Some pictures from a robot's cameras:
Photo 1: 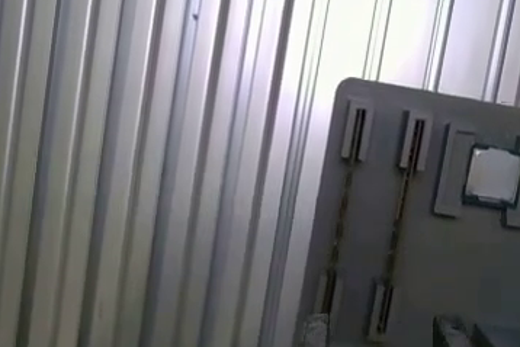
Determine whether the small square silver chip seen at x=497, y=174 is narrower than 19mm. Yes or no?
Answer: No.
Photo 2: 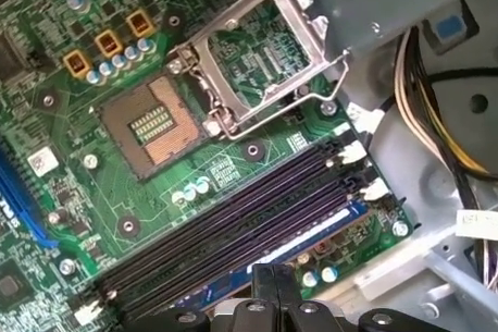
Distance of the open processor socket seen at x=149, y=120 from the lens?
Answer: Roughly 215mm.
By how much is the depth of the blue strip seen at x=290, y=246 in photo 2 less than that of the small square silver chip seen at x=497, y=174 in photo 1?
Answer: 163mm.
